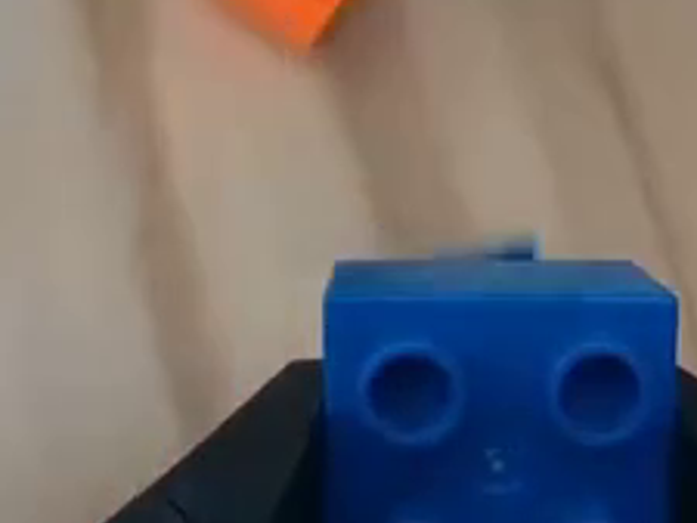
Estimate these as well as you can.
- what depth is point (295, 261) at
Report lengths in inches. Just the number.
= 8.0
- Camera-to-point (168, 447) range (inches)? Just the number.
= 7.3
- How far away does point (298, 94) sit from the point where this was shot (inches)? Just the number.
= 8.4
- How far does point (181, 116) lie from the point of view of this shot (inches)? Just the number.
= 8.0
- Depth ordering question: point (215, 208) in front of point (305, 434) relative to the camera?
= No
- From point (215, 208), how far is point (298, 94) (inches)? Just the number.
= 1.3
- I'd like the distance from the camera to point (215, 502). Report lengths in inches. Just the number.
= 2.9
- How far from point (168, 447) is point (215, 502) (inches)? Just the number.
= 4.5
